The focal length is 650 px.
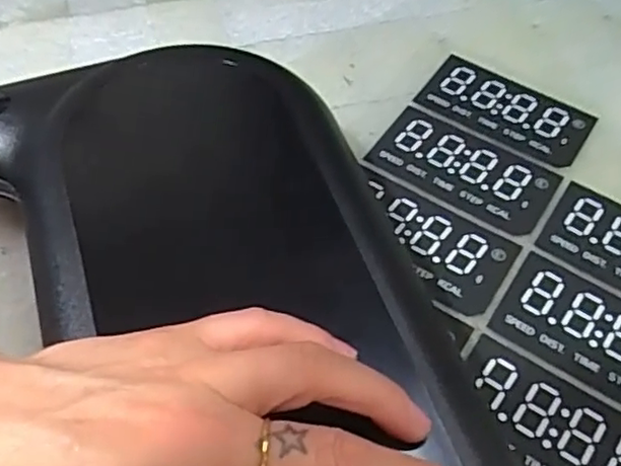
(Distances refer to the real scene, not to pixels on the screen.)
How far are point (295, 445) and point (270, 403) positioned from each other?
15 millimetres

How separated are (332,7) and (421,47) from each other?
0.067m

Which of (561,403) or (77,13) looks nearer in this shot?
(561,403)

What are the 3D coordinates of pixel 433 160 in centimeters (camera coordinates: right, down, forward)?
(6.5, -3.8, 34.3)

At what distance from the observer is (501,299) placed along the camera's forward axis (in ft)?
0.963

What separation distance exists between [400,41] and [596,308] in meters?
0.199

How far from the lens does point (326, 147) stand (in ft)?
0.919

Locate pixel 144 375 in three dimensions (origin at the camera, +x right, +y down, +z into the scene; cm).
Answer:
(-4.7, 4.0, 18.2)

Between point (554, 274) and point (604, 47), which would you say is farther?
point (604, 47)

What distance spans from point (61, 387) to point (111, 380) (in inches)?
0.53

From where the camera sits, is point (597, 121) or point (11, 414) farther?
point (597, 121)

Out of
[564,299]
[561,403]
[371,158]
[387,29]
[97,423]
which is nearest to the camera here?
[97,423]

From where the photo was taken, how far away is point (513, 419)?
262 millimetres

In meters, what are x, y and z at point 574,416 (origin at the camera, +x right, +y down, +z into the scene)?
(0.107, 0.075, 0.263)

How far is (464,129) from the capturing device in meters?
0.356

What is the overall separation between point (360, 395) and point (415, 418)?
0.024 metres

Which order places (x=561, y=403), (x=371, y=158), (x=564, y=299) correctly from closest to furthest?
1. (x=561, y=403)
2. (x=564, y=299)
3. (x=371, y=158)

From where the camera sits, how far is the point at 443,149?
1.138 ft

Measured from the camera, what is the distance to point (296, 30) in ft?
1.330

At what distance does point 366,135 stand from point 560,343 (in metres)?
0.146

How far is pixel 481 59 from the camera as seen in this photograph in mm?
397

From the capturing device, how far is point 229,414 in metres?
0.177

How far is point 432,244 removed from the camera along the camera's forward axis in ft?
1.025
